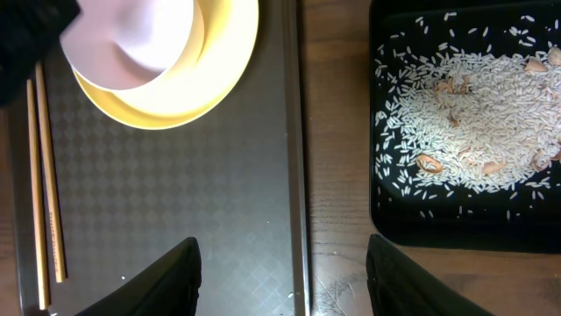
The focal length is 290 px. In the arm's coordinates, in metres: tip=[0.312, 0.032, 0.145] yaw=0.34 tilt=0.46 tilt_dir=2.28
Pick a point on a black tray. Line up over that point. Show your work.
Black tray: at (482, 229)
Spot straight below the gripper: (310, 197)
Error right in the picture ≈ 0.133 m
Error up in the picture ≈ -0.020 m
Picture right, in the arm's axes = (cos(yaw), sin(yaw)) = (cos(0.34), sin(0.34)) = (0.943, 0.333)
Picture up, in the arm's axes = (-sin(yaw), cos(yaw)) = (-0.333, 0.943)
Move = error right × picture right + error up × picture up = 0.133 × (0.943, 0.333) + (-0.020) × (-0.333, 0.943) = (0.132, 0.025) m
Goal = tip + move = (0.312, 0.032) + (0.132, 0.025) = (0.444, 0.057) m
Length of the move = √(0.132² + 0.025²) = 0.134 m
Already lined up (within 0.02 m)? 0.134 ≥ 0.02, so no
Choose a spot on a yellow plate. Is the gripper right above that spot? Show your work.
Yellow plate: at (188, 97)
Spot straight below the gripper: (310, 197)
Error right in the picture ≈ -0.111 m
Error up in the picture ≈ 0.089 m
Picture right, in the arm's axes = (cos(yaw), sin(yaw)) = (cos(0.34), sin(0.34)) = (0.943, 0.333)
Picture up, in the arm's axes = (-sin(yaw), cos(yaw)) = (-0.333, 0.943)
Move = error right × picture right + error up × picture up = -0.111 × (0.943, 0.333) + 0.089 × (-0.333, 0.943) = (-0.134, 0.047) m
Goal = tip + move = (0.312, 0.032) + (-0.134, 0.047) = (0.178, 0.079) m
Length of the move = √((-0.134)² + 0.047²) = 0.142 m
Lined up (within 0.02 m)? 0.142 ≥ 0.02, so no
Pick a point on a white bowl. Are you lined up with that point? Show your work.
White bowl: at (131, 39)
Spot straight below the gripper: (310, 197)
Error right in the picture ≈ -0.168 m
Error up in the picture ≈ 0.146 m
Picture right, in the arm's axes = (cos(yaw), sin(yaw)) = (cos(0.34), sin(0.34)) = (0.943, 0.333)
Picture up, in the arm's axes = (-sin(yaw), cos(yaw)) = (-0.333, 0.943)
Move = error right × picture right + error up × picture up = -0.168 × (0.943, 0.333) + 0.146 × (-0.333, 0.943) = (-0.207, 0.082) m
Goal = tip + move = (0.312, 0.032) + (-0.207, 0.082) = (0.105, 0.114) m
Length of the move = √((-0.207)² + 0.082²) = 0.223 m
Lined up (within 0.02 m)? 0.223 ≥ 0.02, so no
